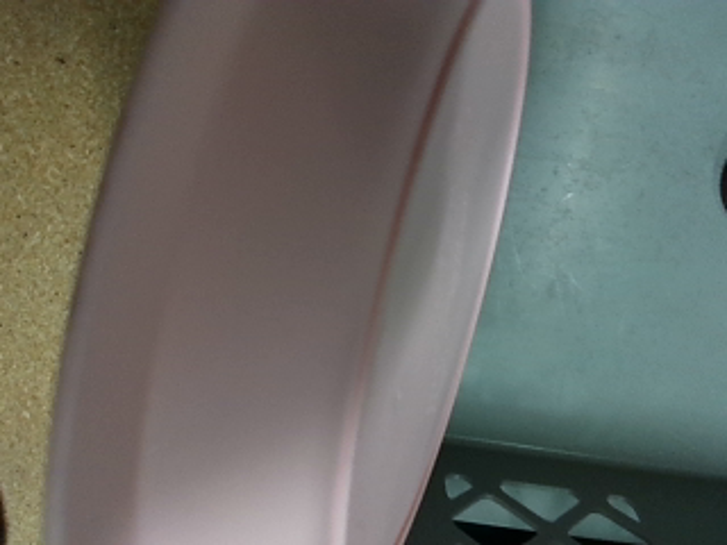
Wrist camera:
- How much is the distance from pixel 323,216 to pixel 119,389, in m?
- Roughly 0.023 metres in a straight line.
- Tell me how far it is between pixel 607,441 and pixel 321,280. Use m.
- Roughly 0.194 metres.
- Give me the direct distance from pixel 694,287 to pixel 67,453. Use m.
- Somewhere around 0.203 metres.
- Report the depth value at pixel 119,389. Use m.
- I'd say 0.055 metres.
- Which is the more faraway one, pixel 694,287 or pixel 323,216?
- pixel 694,287
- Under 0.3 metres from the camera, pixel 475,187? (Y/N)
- Y
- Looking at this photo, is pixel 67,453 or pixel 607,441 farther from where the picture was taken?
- Pixel 607,441 is the more distant one.
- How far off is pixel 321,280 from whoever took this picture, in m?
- Around 0.066 metres.
